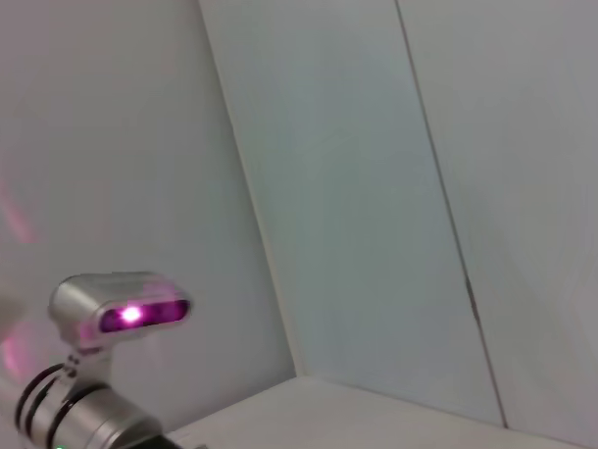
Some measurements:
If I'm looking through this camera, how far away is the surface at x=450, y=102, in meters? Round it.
About 0.55 meters.

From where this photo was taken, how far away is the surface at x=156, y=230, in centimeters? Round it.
About 85 centimeters.

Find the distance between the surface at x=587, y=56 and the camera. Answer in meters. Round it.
About 0.44 meters.

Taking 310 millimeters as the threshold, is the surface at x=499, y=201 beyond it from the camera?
Yes.

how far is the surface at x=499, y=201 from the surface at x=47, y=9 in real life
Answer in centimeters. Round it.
About 62 centimeters.

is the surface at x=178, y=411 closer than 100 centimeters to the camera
Yes.

